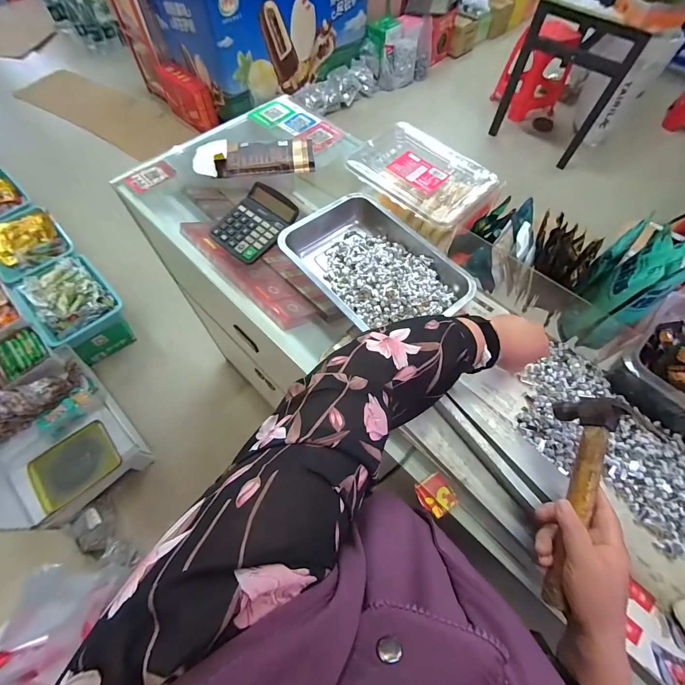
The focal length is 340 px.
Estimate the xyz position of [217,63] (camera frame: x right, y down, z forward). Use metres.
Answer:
(-0.705, -1.575, 1.891)

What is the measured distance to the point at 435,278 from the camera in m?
0.570

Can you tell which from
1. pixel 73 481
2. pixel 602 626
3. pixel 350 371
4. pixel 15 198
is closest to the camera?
pixel 350 371

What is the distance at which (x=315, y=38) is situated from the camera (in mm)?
2127

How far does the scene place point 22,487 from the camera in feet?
3.692

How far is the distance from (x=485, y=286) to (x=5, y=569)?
4.763 feet

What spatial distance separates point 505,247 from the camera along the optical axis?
54.0 centimetres

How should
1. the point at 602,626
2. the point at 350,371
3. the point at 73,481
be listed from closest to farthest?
the point at 350,371 < the point at 602,626 < the point at 73,481

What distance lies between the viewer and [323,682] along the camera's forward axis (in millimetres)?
131

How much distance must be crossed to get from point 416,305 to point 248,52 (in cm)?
218.0

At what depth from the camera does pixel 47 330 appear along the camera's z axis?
1283mm

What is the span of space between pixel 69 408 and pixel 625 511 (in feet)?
5.069

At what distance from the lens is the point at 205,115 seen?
84.05 inches

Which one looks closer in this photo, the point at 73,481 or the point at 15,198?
the point at 73,481

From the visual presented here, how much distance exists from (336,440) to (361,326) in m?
0.314

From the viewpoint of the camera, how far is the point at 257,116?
83.8 cm

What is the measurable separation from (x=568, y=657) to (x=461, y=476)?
0.181 m

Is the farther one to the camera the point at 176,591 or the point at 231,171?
the point at 231,171

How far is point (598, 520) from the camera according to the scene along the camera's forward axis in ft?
1.154

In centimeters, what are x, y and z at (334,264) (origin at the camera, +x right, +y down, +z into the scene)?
(-1.6, -14.3, 61.5)

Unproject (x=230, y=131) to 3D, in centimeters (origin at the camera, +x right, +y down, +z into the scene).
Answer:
(-27.0, -50.6, 80.4)

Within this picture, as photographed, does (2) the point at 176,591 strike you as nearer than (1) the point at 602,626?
Yes

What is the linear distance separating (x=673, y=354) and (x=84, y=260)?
1.893m
